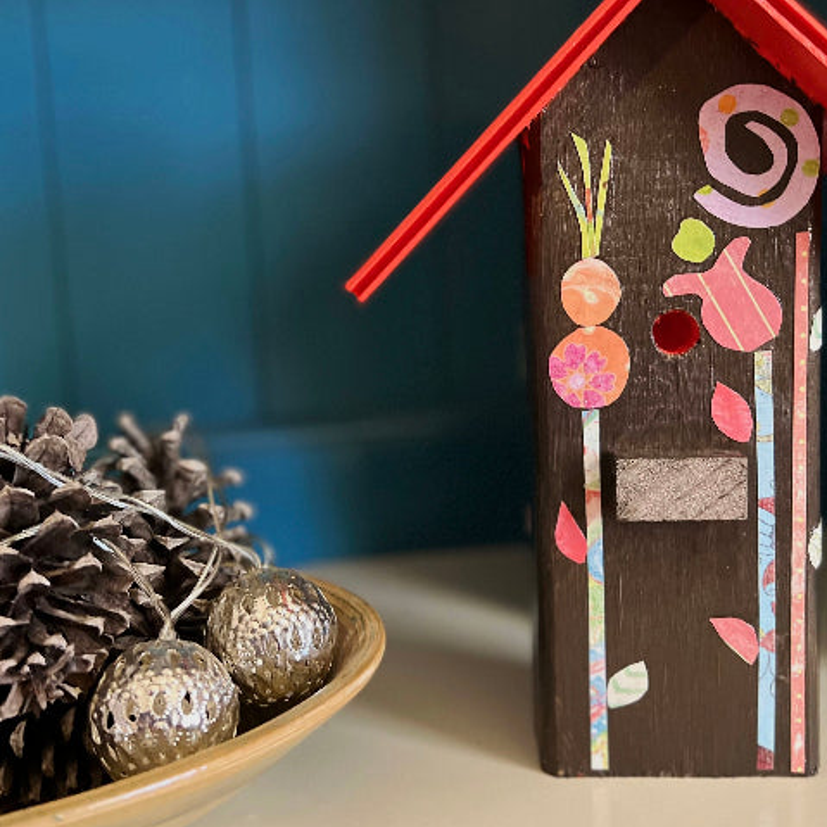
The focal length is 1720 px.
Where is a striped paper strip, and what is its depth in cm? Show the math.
Pixel: (796, 506)
Endpoints: (796, 770), (807, 232)
Apparent size = √((807 − 796)² + (770 − 232)²) = 538 px
Physical size ≈ 14.9 cm
Depth = focal length × physical size / apparent size = 1720 × 14.9 / 538 = 47.6 cm
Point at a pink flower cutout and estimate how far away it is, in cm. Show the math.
Pixel: (580, 377)
Endpoints: (561, 351), (603, 404)
Apparent size = √((603 − 561)² + (404 − 351)²) = 68 px
Physical size ≈ 1.9 cm
Depth = focal length × physical size / apparent size = 1720 × 1.9 / 68 = 48.1 cm
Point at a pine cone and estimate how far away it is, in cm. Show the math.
Pixel: (183, 503)
Endpoints: (130, 415), (202, 631)
Apparent size = √((202 − 130)² + (631 − 415)²) = 228 px
Physical size ≈ 7.1 cm
Depth = focal length × physical size / apparent size = 1720 × 7.1 / 228 = 53.6 cm
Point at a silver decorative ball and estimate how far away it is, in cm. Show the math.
Pixel: (159, 707)
Endpoints: (88, 743), (227, 672)
Apparent size = √((227 − 88)² + (743 − 672)²) = 156 px
Physical size ≈ 3.9 cm
Depth = focal length × physical size / apparent size = 1720 × 3.9 / 156 = 43.0 cm
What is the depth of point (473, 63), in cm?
66.5
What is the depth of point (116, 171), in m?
0.640
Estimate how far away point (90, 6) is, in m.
0.631
